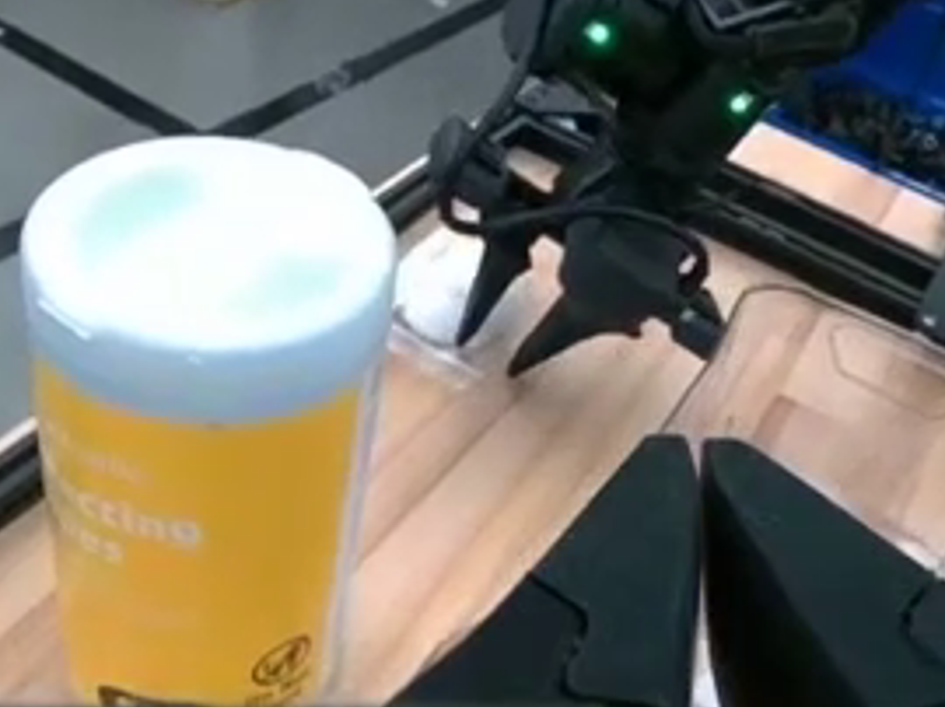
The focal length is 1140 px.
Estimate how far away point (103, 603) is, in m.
0.366
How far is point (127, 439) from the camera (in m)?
0.314
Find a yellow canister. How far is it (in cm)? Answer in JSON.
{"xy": [211, 239], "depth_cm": 33.0}
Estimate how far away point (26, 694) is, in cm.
42.7
